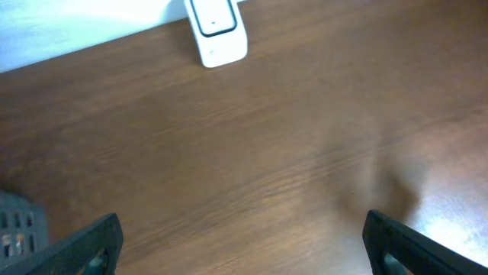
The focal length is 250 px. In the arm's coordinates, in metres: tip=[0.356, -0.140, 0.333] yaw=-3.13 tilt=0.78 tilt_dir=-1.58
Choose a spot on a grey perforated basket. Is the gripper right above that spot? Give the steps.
Grey perforated basket: pixel (23, 218)
Where the gripper would land: (238, 221)
Error right in the picture ~ -0.309 m
Error up in the picture ~ 0.001 m
Picture right, in the arm's axes = (cos(yaw), sin(yaw)) = (cos(-3.13), sin(-3.13)) = (-1.000, -0.012)
Picture up, in the arm's axes = (-sin(yaw), cos(yaw)) = (0.012, -1.000)
Move = error right * picture right + error up * picture up = -0.309 * (-1.000, -0.012) + 0.001 * (0.012, -1.000) = (0.309, 0.003) m
Target = tip + move = (0.356, -0.140) + (0.309, 0.003) = (0.665, -0.137) m
Distance to move = sqrt(0.309**2 + 0.003**2) = 0.309 m
Lined up (within 0.02 m)? 0.309 >= 0.02, so no
